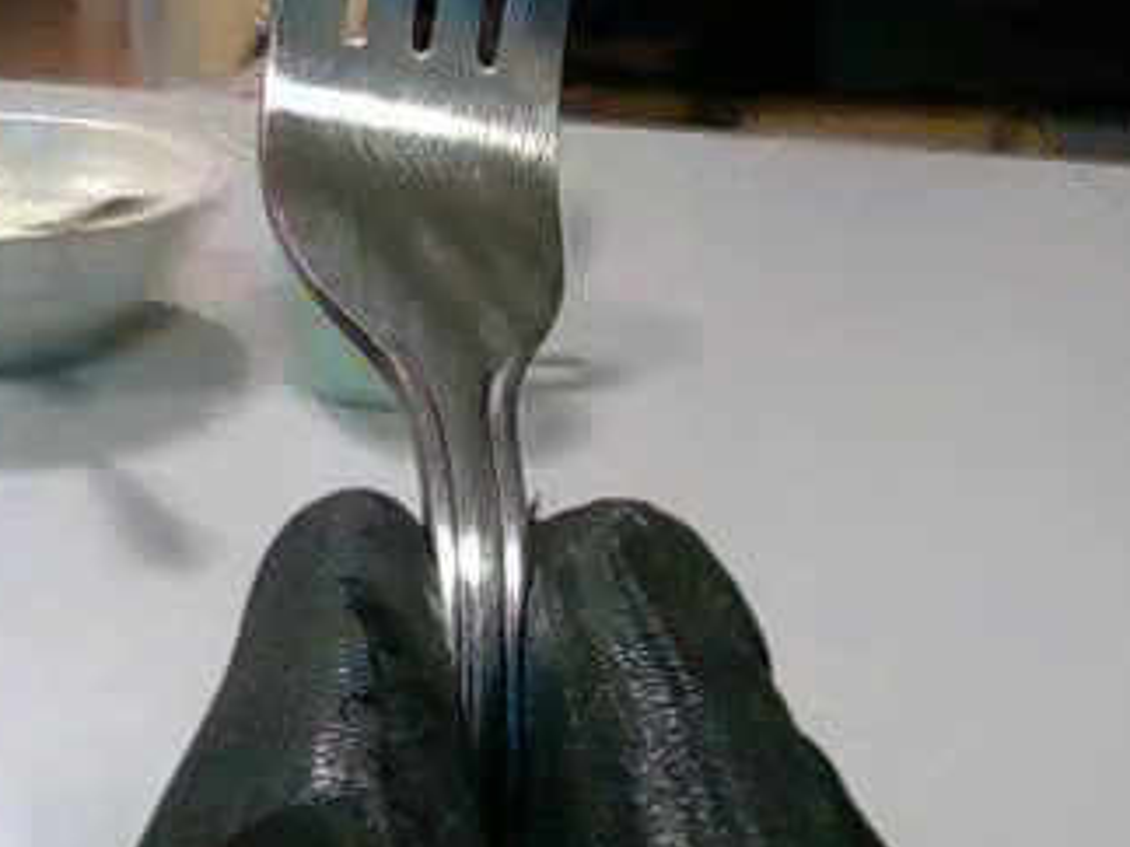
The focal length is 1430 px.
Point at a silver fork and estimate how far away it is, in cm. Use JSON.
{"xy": [404, 145], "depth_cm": 11.4}
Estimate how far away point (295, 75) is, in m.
0.118
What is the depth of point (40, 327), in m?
0.464
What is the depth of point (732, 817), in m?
0.063
